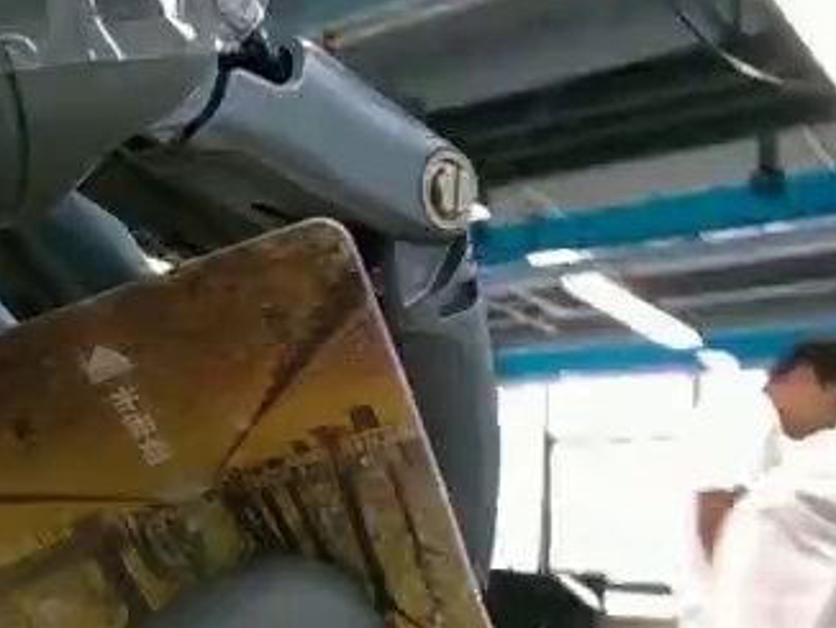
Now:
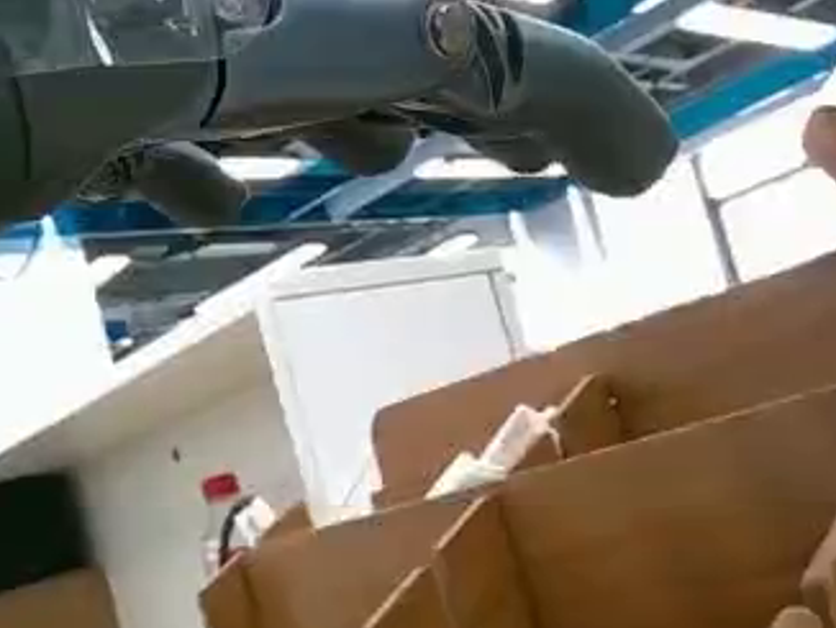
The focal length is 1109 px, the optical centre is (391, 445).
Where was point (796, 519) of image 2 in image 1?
out of view
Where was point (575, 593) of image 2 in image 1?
out of view
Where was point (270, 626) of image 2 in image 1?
out of view
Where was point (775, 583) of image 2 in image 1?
out of view
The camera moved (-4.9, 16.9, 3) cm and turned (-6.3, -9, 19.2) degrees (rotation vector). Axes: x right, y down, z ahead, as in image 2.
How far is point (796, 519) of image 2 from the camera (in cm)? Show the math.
Same point in image 1: out of view, so can't triangulate
Depth by eye ~ 19.9 cm
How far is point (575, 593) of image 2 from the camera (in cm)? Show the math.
Same point in image 1: out of view, so can't triangulate
Depth by eye ~ 23.4 cm
